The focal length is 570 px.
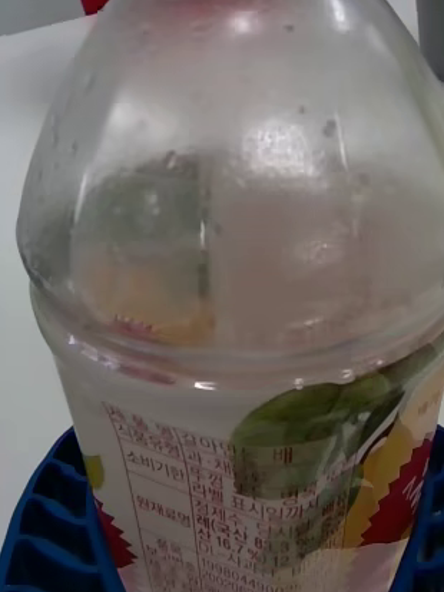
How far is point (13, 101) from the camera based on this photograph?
0.616 m

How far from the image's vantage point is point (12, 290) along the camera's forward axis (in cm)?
34.4

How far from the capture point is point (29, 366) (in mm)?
292

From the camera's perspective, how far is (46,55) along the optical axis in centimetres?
74.3

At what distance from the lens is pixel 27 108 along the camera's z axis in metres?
0.592

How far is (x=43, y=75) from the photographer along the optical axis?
675 mm

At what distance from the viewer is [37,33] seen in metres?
0.846

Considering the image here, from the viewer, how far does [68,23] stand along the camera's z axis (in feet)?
2.849
